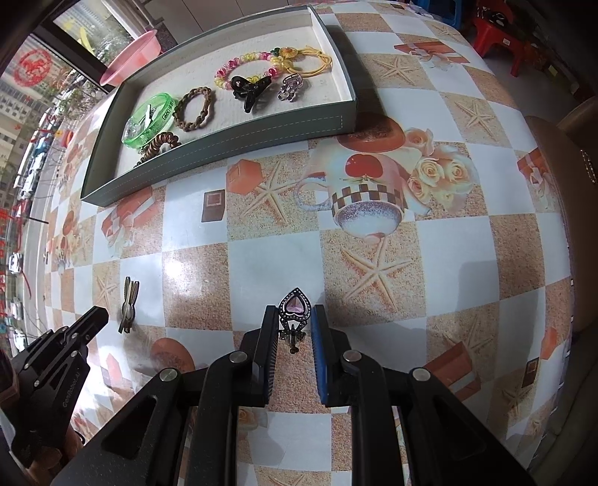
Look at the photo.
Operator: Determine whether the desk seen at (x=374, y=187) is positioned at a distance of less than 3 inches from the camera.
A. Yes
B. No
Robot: B
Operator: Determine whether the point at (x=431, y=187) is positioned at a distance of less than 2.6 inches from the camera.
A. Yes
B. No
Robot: B
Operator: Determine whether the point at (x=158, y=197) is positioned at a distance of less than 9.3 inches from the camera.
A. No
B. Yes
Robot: B
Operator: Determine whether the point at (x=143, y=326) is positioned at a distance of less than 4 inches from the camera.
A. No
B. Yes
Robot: A
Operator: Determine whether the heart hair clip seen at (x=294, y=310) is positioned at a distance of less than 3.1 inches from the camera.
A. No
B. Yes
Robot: A
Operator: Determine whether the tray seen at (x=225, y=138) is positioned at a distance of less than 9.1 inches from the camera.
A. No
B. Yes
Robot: B
